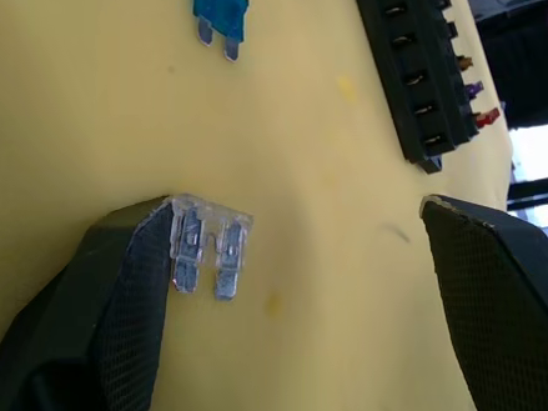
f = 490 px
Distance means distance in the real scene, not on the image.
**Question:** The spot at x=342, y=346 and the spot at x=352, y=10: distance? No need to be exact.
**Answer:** 15cm

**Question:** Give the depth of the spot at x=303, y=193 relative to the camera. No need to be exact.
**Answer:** 14cm

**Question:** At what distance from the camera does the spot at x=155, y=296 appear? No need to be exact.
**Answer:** 7cm

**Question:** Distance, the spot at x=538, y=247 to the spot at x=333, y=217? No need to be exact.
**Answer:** 8cm

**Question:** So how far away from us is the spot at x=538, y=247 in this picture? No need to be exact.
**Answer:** 7cm

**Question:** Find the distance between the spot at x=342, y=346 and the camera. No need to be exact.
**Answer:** 14cm

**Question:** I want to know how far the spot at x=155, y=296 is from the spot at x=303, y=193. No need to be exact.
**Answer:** 7cm

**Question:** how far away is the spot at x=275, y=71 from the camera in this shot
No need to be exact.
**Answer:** 14cm

